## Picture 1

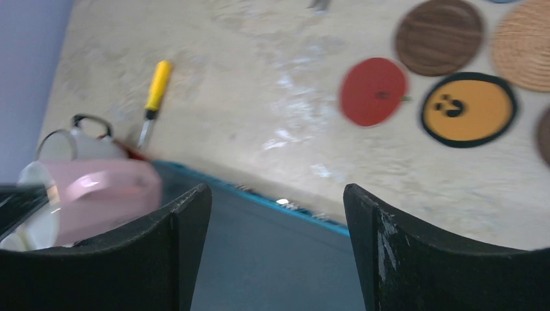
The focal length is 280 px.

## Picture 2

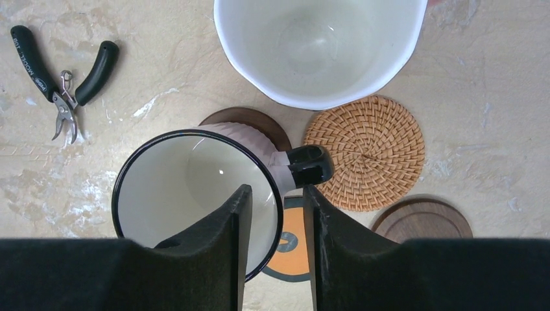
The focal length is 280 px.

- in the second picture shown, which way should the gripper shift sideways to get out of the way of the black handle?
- right
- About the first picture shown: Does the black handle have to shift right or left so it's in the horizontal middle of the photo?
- right
